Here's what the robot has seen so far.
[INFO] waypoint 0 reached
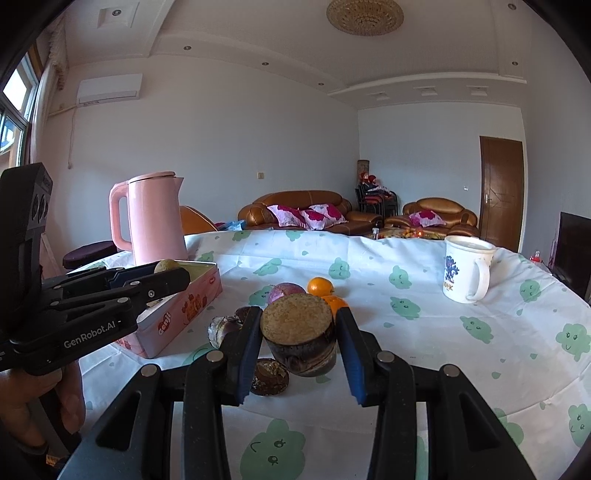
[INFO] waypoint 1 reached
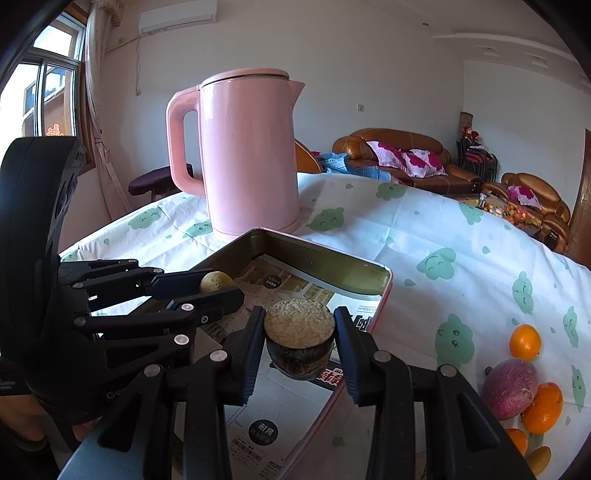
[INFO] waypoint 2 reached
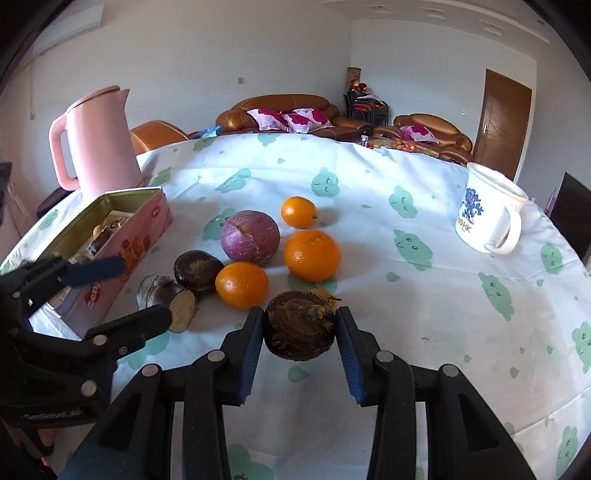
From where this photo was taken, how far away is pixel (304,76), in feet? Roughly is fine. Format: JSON {"answer_ft": 9}
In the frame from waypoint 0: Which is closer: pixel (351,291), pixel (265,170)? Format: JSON {"answer": "pixel (351,291)"}
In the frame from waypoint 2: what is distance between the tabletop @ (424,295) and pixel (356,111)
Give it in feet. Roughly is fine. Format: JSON {"answer_ft": 13}
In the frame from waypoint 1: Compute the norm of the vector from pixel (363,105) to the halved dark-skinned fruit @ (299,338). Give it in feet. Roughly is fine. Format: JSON {"answer_ft": 10}
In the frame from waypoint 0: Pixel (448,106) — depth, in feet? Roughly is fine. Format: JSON {"answer_ft": 9}
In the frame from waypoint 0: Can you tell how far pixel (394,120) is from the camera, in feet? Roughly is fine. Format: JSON {"answer_ft": 12}
